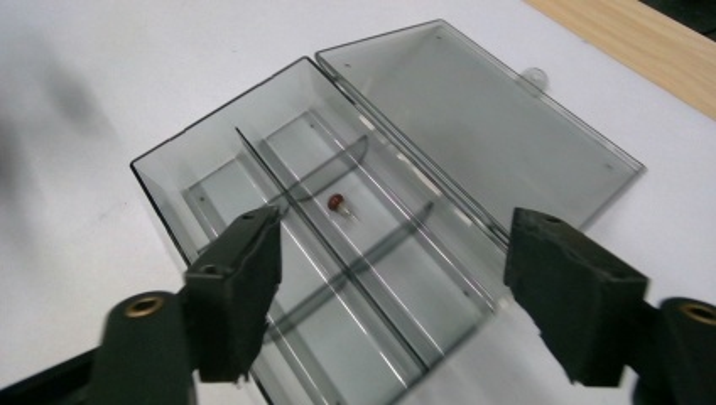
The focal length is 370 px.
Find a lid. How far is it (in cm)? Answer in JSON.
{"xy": [514, 154], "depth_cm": 24.0}
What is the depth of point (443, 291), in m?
0.205
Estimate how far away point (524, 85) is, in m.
0.260
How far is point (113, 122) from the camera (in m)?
0.281
